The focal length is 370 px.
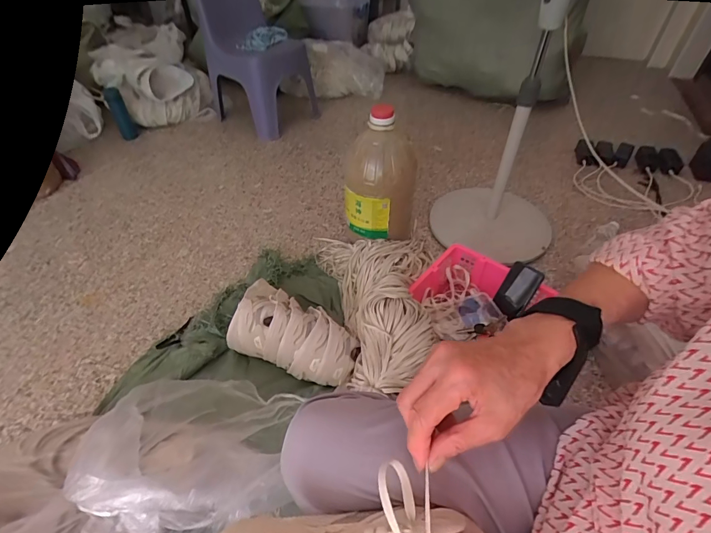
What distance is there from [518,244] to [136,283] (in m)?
1.292

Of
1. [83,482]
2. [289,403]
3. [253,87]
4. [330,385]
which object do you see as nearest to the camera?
[83,482]

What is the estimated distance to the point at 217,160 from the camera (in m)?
1.439

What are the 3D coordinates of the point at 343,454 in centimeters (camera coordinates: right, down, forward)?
(-1.1, 16.1, 32.0)

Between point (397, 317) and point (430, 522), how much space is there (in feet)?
1.846

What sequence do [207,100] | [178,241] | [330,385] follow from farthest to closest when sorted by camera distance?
[207,100] → [178,241] → [330,385]

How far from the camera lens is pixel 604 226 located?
1409 millimetres

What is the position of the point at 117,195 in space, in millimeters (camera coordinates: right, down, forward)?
(-821, -244, 1290)

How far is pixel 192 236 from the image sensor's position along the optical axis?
118.8 centimetres

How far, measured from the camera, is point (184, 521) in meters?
0.501

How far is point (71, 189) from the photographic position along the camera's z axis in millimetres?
1312

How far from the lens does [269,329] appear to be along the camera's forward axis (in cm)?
81.9

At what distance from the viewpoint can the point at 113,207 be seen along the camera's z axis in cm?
125.9

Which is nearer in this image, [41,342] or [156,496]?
[156,496]

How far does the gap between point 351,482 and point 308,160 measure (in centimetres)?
131.8

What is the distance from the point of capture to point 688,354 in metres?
0.254

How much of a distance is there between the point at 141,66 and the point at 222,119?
340 mm

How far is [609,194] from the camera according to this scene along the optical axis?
1715 mm

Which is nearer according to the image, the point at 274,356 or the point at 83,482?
the point at 83,482

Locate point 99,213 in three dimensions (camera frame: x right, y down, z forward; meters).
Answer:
(-0.847, -0.175, 1.239)

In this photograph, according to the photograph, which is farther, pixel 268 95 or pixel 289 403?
pixel 268 95

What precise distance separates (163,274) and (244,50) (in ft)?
2.629

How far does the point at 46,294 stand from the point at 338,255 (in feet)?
2.689
